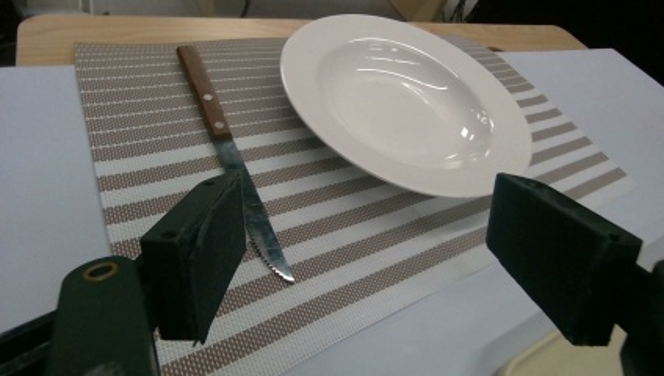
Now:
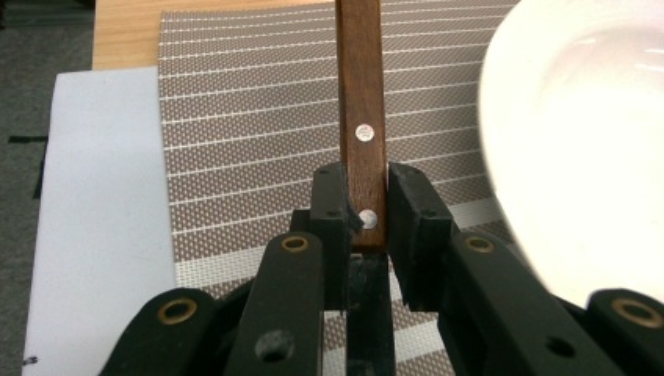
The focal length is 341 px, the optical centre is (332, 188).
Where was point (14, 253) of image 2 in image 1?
out of view
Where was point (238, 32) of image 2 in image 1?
[134, 51]
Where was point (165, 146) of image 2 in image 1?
[83, 105]
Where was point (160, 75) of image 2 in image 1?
[76, 69]
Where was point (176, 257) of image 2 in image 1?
[94, 161]
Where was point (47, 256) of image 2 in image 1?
out of view
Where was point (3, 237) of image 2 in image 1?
out of view
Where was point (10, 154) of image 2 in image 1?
out of view
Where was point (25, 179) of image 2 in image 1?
out of view
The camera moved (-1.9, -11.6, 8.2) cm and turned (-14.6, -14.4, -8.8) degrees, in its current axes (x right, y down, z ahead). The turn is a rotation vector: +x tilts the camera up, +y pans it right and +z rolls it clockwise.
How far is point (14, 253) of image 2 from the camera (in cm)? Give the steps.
Match in image 1: out of view, so can't triangulate
Depth ≈ 73.2 cm
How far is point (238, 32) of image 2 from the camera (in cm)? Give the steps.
Match in image 1: (134, 51)
Lens distortion: small
Corrected for the turn = (134, 51) rotated by (14.6, 14.4, 8.8) degrees = (245, -67)
Shift in y = -67 - 32 = -99 px
Pixels from centre = -67 - 188 = -255 px
Depth = (focal length · move down - pixels from centre · move ahead) / shift = (341 · (-11.6) - (-255) · 8.2) / (-99) = (-3955.6 - (-2091)) / (-99) = -1864.6 / (-99) = 18.8 cm
